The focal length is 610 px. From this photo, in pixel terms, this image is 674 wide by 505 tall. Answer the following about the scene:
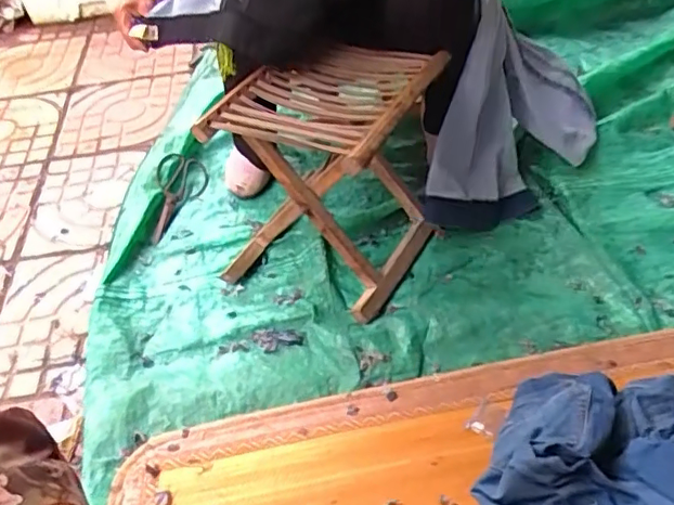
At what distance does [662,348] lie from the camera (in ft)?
2.794

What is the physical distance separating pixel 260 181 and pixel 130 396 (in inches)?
19.72

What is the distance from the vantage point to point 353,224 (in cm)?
110.0

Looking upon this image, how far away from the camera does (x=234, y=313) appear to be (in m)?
0.987

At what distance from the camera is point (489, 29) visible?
1044 mm

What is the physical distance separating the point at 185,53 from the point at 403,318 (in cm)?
113.6

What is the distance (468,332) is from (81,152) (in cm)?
99.0

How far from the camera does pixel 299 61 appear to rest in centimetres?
86.6

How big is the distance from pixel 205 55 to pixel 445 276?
1020mm

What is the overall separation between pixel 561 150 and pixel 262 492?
831 mm

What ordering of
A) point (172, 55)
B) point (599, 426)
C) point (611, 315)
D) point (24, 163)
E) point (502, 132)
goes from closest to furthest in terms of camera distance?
1. point (599, 426)
2. point (611, 315)
3. point (502, 132)
4. point (24, 163)
5. point (172, 55)

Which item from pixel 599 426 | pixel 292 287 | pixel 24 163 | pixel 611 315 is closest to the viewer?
pixel 599 426

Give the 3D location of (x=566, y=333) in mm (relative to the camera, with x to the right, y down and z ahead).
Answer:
(337, 119, 894)

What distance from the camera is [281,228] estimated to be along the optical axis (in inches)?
42.20

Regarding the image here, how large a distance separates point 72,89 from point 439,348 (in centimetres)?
127.1

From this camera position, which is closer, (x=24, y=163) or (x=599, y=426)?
(x=599, y=426)

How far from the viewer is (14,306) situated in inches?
41.68

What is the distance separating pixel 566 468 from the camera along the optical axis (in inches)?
24.75

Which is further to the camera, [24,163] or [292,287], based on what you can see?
[24,163]

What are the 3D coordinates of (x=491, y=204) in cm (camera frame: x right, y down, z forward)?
(26.8, -8.4, 105.5)

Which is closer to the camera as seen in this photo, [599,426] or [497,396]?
[599,426]

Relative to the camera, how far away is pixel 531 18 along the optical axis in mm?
1668

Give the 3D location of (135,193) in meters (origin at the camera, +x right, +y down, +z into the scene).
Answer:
(-0.394, -0.116, 1.192)
